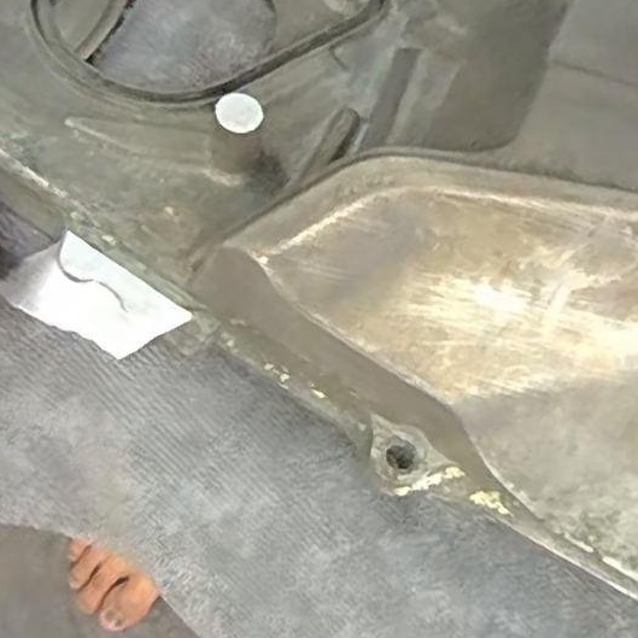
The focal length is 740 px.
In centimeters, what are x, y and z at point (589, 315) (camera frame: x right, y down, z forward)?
(6.0, -0.1, 16.6)

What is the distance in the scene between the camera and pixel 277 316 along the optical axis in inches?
6.95

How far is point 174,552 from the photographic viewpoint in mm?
217

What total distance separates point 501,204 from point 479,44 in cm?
7.3

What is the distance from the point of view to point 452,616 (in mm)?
225

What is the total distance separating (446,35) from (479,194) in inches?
3.33

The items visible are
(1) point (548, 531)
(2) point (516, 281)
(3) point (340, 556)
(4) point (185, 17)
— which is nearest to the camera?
(2) point (516, 281)

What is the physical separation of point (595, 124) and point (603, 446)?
7.6 cm

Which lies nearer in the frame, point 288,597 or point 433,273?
point 433,273

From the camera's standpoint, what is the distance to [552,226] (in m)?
0.163

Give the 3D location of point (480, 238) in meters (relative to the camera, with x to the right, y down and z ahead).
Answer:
(0.036, -0.018, 0.166)

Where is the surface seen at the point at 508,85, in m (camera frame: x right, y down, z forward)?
(0.049, -0.060, 0.193)

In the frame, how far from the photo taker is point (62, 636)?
611 mm

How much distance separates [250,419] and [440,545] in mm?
73

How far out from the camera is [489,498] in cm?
19.0

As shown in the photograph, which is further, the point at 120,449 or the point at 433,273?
the point at 120,449

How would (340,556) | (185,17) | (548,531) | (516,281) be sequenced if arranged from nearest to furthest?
(516,281), (548,531), (340,556), (185,17)

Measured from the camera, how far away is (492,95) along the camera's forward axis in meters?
0.194

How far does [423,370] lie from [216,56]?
123mm

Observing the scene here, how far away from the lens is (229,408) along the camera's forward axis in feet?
0.670

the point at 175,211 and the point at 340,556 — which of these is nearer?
the point at 175,211

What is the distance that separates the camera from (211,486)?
20.6 cm
